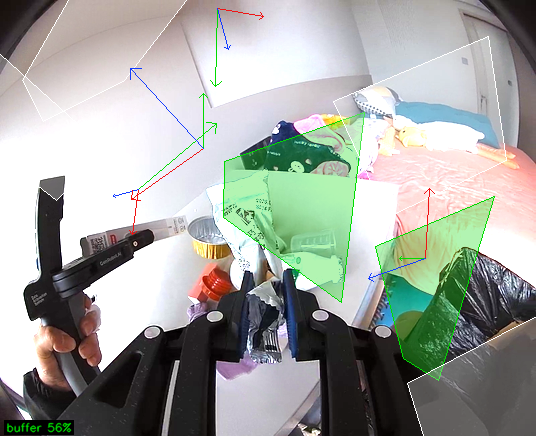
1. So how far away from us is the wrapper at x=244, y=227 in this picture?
14.4 centimeters
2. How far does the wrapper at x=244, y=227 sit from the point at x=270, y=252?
2.6 centimeters
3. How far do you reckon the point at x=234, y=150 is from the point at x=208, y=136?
11.0 centimeters
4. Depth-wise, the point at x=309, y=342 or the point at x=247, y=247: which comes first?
the point at x=309, y=342
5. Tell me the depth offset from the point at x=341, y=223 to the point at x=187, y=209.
19.6 centimeters
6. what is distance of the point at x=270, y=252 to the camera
13.4 centimeters
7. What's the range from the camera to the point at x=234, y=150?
63.9 centimeters
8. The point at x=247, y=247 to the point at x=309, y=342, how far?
8.4 centimeters
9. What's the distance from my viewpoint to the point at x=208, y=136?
55.2 centimeters
